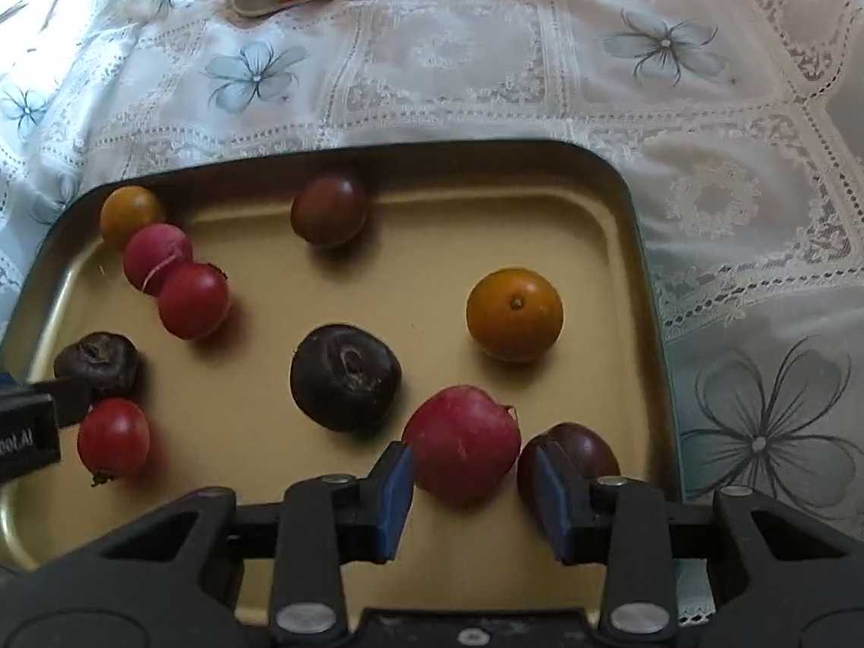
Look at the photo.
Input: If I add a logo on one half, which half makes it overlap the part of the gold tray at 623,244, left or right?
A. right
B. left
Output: A.
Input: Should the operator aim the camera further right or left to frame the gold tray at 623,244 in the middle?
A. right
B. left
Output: A.
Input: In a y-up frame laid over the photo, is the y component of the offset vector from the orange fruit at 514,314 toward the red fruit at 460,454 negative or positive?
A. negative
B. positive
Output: A.
